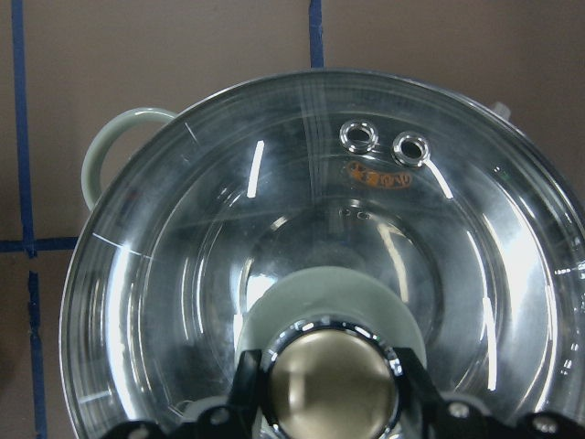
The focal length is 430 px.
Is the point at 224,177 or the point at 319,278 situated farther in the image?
the point at 224,177

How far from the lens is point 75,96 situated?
0.34 meters

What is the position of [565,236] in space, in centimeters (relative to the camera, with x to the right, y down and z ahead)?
(11.9, 0.7, 18.6)

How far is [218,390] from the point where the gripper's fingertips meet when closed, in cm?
10.6

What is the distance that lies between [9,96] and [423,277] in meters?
0.35

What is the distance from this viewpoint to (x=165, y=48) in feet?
1.10

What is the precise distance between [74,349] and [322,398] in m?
0.12

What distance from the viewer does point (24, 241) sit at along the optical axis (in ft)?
1.14

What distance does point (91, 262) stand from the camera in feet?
0.64

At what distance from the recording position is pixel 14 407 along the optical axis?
348mm

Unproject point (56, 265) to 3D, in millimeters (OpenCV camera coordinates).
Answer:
(-193, 37, 345)

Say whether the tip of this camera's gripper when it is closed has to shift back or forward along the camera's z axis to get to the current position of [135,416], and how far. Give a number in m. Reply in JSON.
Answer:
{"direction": "forward", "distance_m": 0.044}

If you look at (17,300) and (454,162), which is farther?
(17,300)

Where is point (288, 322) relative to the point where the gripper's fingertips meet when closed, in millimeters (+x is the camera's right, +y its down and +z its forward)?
(-14, -18, 3)

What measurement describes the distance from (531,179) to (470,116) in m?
0.04

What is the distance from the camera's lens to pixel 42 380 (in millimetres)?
346

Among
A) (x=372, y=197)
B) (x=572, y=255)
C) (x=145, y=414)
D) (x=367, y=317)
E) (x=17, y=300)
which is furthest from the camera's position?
(x=17, y=300)

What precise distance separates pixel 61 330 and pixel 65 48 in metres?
0.26

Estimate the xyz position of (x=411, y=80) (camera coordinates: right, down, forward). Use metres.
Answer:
(0.051, -0.061, 0.186)

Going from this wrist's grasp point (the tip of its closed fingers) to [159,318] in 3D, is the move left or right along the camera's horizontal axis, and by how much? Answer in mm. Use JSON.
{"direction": "left", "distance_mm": 83}

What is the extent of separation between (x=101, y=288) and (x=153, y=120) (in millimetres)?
85

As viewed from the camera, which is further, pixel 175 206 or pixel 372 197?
pixel 372 197

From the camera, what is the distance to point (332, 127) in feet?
0.69

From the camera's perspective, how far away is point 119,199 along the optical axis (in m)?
0.20

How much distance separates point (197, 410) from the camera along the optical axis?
11.6 centimetres

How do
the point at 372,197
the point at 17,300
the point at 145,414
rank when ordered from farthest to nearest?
1. the point at 17,300
2. the point at 372,197
3. the point at 145,414

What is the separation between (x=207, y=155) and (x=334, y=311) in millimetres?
101
